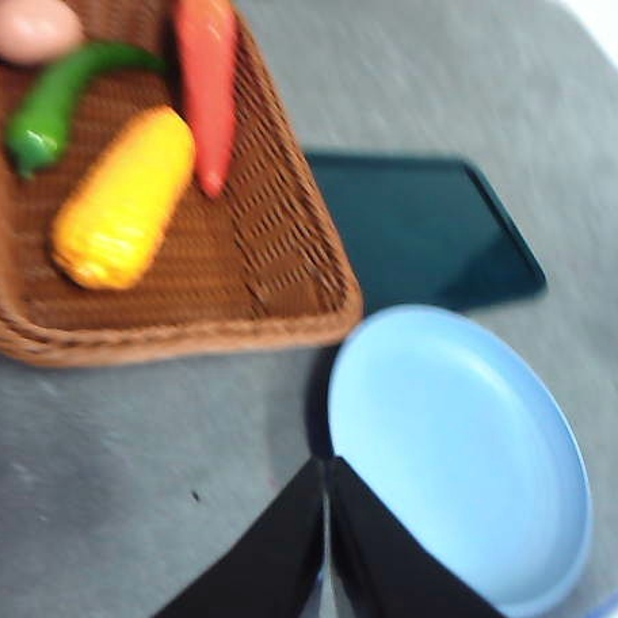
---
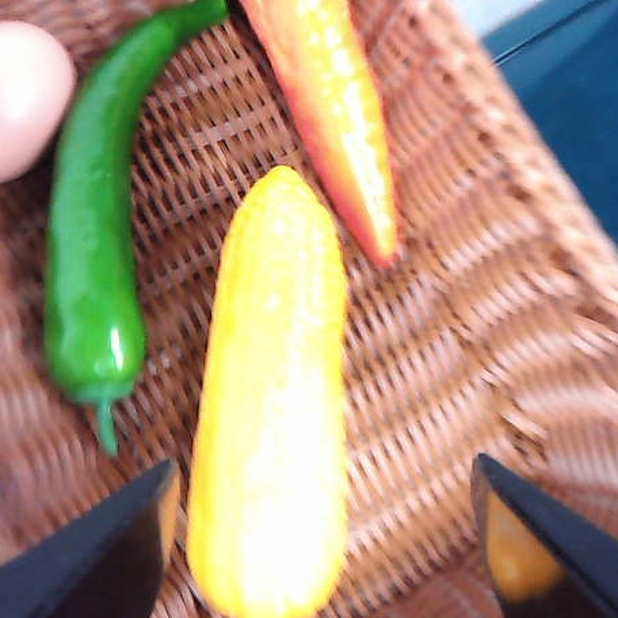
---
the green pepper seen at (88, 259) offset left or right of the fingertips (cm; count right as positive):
-7.9
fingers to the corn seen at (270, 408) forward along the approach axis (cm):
5.5
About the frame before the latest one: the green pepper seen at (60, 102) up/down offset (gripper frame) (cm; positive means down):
-6.7
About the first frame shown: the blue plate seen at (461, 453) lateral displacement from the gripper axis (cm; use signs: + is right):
8.9
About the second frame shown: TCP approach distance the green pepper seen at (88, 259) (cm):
9.2
